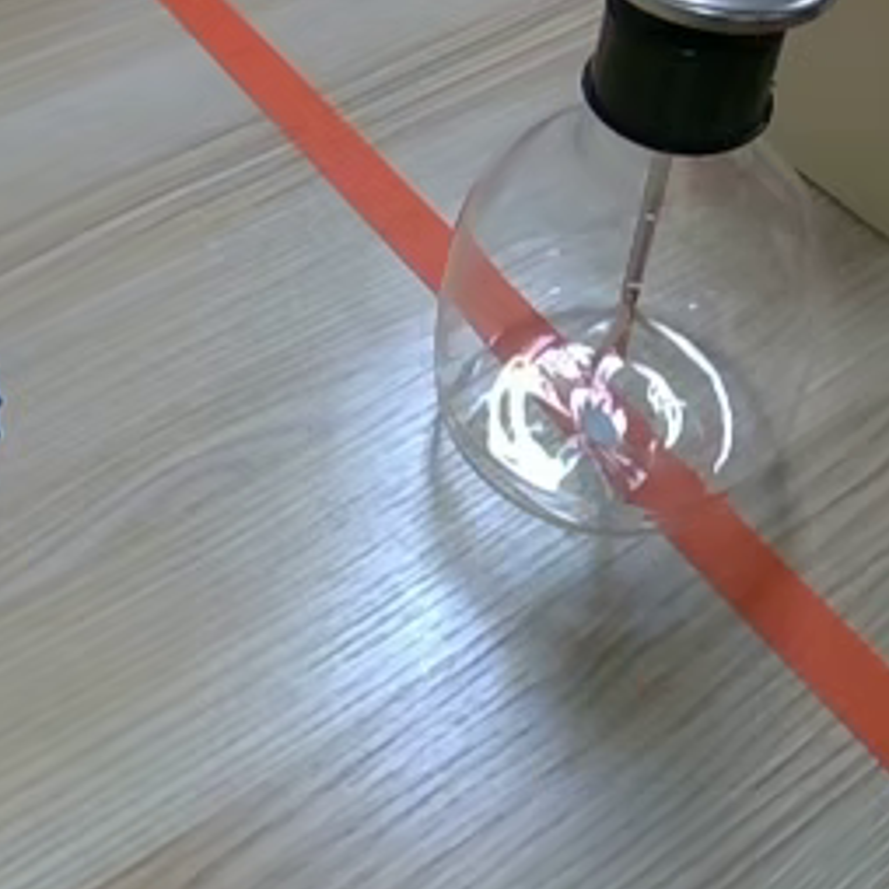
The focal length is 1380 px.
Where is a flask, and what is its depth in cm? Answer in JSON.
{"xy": [617, 316], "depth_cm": 30.7}
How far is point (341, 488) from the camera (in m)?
0.36
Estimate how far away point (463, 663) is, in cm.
33.0
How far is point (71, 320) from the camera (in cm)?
39.6
